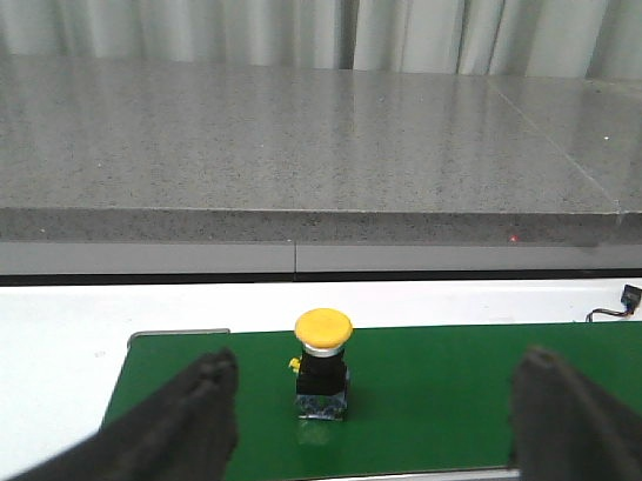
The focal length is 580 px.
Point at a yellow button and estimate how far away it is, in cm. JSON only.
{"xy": [325, 328], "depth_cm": 38.4}
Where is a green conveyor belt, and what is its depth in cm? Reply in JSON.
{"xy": [429, 387], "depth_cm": 43.8}
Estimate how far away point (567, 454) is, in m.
0.09
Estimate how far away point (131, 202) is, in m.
0.60
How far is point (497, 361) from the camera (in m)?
0.47
